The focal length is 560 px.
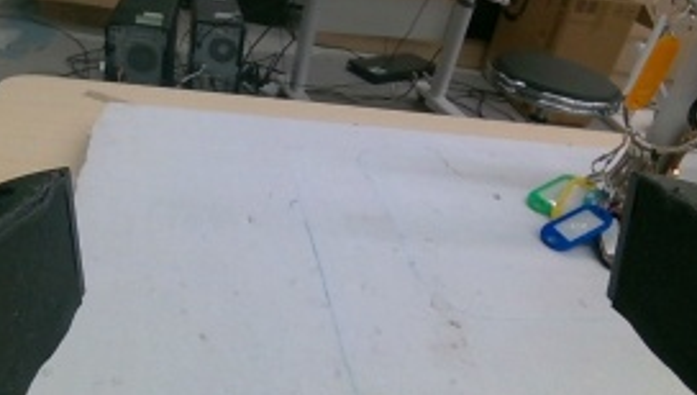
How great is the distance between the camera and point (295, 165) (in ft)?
1.240

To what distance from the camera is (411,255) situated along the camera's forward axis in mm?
323

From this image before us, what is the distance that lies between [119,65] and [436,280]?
1.363 meters

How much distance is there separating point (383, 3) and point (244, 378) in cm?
192.1

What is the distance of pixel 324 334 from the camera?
0.259 m

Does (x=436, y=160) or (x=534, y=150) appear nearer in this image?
(x=436, y=160)

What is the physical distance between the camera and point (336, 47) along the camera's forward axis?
261.2 cm

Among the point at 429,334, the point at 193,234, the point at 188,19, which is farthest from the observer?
the point at 188,19

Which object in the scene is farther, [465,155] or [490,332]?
[465,155]

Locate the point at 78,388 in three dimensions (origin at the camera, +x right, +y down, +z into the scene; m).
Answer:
(-0.103, 0.072, 0.205)

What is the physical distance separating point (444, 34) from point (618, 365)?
6.512 feet

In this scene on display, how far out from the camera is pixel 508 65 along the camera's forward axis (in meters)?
1.396

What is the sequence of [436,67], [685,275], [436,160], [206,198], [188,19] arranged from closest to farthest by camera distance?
[685,275] < [206,198] < [436,160] < [188,19] < [436,67]

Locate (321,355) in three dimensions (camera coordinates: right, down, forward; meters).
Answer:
(-0.013, 0.069, 0.248)

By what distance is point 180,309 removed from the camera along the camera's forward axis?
0.250 m

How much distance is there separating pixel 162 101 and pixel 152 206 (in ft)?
0.576

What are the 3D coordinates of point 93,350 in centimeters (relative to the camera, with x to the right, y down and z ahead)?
(-10.4, 6.2, 22.1)

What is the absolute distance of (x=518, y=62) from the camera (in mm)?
1423

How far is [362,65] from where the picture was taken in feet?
8.028

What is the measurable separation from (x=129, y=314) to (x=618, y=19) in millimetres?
2427

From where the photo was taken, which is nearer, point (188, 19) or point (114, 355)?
point (114, 355)

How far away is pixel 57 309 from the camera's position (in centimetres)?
7.7

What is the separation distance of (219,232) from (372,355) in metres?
0.106
